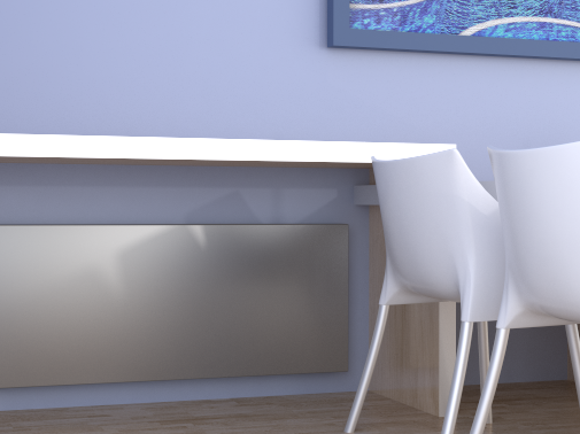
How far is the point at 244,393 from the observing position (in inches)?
136

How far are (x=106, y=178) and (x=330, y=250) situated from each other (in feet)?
2.62

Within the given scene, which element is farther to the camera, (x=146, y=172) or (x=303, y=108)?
(x=303, y=108)

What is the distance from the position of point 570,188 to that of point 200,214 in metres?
1.53

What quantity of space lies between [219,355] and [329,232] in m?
0.56

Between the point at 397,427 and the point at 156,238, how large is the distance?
3.08 ft

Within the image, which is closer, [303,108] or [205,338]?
[205,338]

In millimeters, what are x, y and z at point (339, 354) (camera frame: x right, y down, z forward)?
(164, 465, 3501)

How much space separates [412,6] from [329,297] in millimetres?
1060

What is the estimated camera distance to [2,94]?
10.2 ft

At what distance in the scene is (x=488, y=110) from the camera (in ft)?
12.5

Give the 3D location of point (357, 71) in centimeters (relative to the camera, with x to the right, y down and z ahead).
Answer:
(23, -51, 360)

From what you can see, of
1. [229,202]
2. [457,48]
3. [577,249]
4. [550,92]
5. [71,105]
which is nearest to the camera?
[577,249]

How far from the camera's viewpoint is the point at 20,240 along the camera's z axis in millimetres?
3071

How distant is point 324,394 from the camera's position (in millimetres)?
3544

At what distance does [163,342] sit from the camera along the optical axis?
326 cm

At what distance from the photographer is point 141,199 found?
3302mm

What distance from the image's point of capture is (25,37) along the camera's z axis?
3147mm

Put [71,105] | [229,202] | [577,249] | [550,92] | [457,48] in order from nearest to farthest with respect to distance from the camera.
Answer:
[577,249], [71,105], [229,202], [457,48], [550,92]

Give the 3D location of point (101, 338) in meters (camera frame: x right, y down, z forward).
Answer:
(-0.59, 0.38, 3.18)

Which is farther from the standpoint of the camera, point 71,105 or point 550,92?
point 550,92

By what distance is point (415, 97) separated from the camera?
369 cm

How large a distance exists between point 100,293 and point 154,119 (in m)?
0.60
